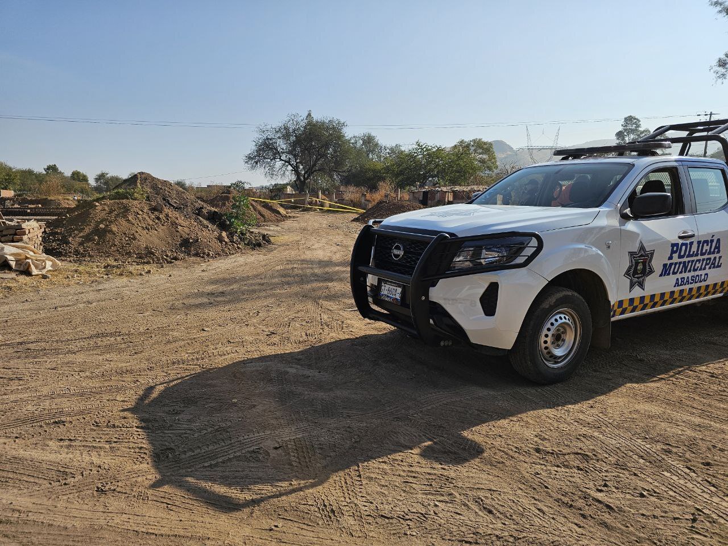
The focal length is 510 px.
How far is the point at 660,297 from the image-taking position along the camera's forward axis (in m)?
5.14

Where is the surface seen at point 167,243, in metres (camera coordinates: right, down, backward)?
(-5.04, -0.77, -13.09)

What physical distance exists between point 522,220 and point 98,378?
159 inches

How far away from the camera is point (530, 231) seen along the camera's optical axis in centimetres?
416

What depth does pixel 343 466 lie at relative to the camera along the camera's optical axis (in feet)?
10.6

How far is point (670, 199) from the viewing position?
179 inches

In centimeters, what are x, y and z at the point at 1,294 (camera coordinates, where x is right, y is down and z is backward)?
(-591, 36, -834)

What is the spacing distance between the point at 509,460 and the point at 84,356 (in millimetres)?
4364

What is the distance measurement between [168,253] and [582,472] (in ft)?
37.1

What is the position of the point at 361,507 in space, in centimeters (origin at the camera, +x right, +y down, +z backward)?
(-1, 131, -285)

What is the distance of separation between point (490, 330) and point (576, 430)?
37.0 inches

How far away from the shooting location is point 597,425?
3.80 metres

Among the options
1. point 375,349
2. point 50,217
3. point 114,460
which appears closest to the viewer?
point 114,460

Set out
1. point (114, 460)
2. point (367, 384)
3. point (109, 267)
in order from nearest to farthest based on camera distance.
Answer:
point (114, 460) → point (367, 384) → point (109, 267)

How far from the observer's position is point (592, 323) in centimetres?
471

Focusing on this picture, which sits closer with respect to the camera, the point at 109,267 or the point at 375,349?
the point at 375,349

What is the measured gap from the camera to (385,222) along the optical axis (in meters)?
5.01

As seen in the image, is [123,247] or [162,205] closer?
[123,247]

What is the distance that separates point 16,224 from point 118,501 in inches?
397

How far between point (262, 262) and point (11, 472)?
918 centimetres

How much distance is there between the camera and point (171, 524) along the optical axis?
2.70 meters

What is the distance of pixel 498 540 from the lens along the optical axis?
256 centimetres

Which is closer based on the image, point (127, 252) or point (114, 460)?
point (114, 460)
